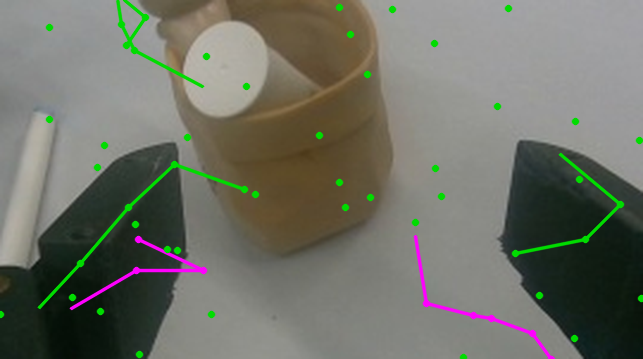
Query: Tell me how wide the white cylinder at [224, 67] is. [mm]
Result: 28 millimeters.
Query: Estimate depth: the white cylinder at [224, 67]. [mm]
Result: 142 millimeters.
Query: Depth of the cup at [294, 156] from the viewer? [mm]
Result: 156 millimeters.
